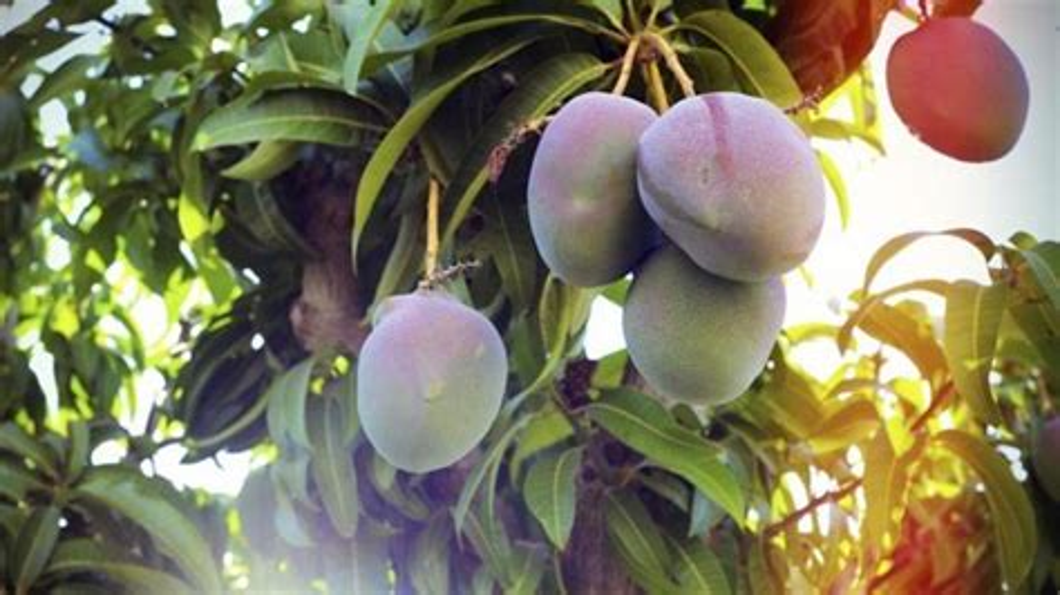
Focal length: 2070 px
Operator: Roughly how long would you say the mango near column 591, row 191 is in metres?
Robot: 0.10 metres
